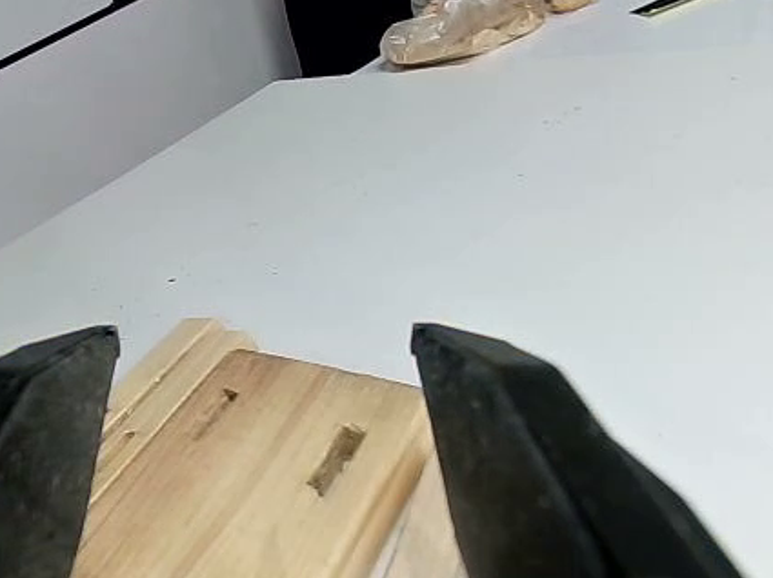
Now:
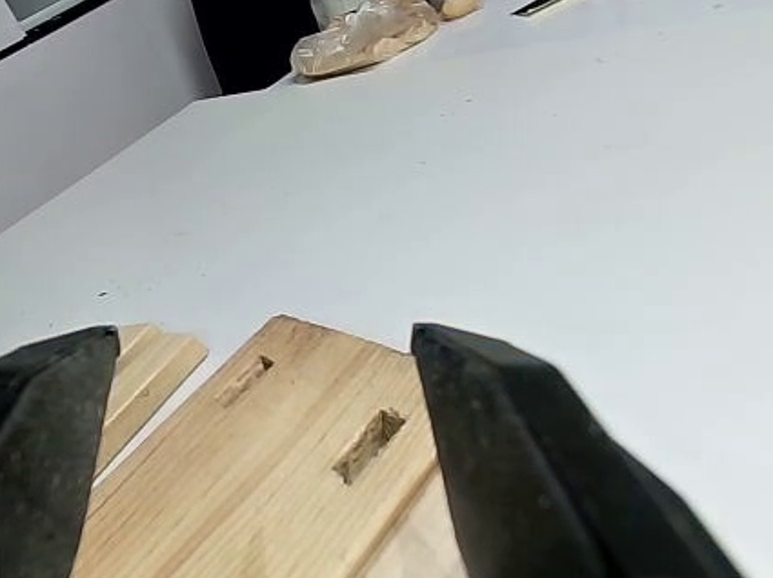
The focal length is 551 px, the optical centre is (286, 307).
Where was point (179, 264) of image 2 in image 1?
[249, 258]
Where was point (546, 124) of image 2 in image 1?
[668, 145]
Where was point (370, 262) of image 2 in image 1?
[453, 283]
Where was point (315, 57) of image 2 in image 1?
[407, 44]
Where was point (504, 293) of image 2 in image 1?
[608, 340]
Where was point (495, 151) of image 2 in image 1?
[605, 171]
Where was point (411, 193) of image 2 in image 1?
[505, 209]
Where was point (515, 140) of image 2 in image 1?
[630, 161]
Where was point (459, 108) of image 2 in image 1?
[565, 115]
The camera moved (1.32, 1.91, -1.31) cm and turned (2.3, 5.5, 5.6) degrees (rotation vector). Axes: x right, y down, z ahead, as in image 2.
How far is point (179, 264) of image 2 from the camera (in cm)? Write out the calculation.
In image 1: (249, 258)
Lens distortion: small
With the camera's turn undone = (249, 258) rotated by (-2.3, -5.5, -5.6) degrees = (192, 286)
Disparity in y = 286 − 264 = 22 px
Pixels from centre = 286 − 307 = -21 px
Depth = (focal length × move down − pixels from centre × move ahead) ÷ disparity = (551 × 1.91 − (-21) × (-1.31)) ÷ 22 = (1052.41 − 27.51) ÷ 22 = 1024.9 ÷ 22 = 46.6 cm
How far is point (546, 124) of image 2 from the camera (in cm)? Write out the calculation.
In image 1: (668, 145)
Lens distortion: small
With the camera's turn undone = (668, 145) rotated by (-2.3, -5.5, -5.6) degrees = (576, 146)
Disparity in x = 576 − 546 = 30 px
Pixels from centre = 576 − 286 = 290 px
Depth = (focal length × move right − pixels from centre × move ahead) ÷ disparity = (551 × 1.32 − 290 × (-1.31)) ÷ 30 = (727.32 − (-379.9)) ÷ 30 = 1107.22 ÷ 30 = 36.9 cm
